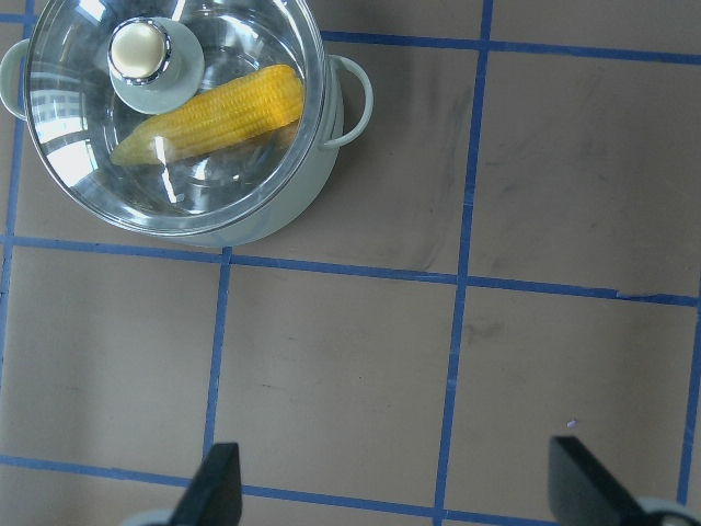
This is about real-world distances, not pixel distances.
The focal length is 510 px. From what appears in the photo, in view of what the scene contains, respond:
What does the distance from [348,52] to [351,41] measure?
1.1cm

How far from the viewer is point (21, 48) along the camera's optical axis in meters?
0.421

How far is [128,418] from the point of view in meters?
0.536

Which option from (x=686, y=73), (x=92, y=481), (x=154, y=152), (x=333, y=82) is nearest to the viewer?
(x=333, y=82)

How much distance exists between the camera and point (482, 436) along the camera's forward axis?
511 mm

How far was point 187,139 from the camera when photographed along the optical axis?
43.9cm

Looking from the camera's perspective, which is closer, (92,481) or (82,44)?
(82,44)

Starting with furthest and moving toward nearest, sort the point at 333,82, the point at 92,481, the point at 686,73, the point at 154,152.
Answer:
the point at 92,481
the point at 686,73
the point at 154,152
the point at 333,82

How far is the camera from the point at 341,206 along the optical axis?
0.519 metres

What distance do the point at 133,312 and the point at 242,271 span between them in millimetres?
126

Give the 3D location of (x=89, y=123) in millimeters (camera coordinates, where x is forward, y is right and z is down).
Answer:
(431, -229, -116)

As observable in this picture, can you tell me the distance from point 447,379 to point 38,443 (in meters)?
0.443

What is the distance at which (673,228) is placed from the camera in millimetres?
497

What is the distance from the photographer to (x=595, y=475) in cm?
12.5

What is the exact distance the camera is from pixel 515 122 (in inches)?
19.94

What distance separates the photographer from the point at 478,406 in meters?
0.511

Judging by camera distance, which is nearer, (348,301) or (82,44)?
(82,44)

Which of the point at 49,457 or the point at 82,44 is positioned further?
the point at 49,457

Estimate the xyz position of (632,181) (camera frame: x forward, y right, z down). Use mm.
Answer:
(499, 272, -77)

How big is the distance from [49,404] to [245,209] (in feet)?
1.145

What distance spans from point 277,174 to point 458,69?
0.239 m

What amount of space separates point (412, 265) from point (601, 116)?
0.239 meters

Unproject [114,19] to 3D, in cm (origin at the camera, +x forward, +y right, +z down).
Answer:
(43.6, -21.0, -20.8)
